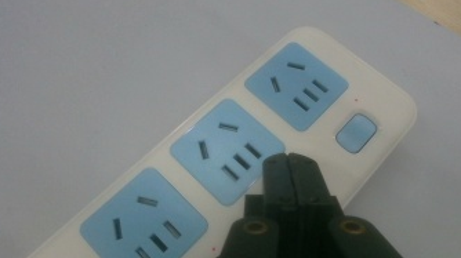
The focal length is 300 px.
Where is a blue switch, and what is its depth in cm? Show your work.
Position in the image: (356, 131)
Edges: (347, 123), (366, 142)
Size in pixels = sqrt((366 - 347)^2 + (142 - 123)^2) = 27 px
Real size ≈ 1.1 cm
Distance = focal length * real size / size in pixels = 300 * 1.1 / 27 = 12.2 cm
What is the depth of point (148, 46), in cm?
16.9
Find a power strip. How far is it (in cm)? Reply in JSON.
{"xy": [311, 105], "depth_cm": 12.7}
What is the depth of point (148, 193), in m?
0.111
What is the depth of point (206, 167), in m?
0.116
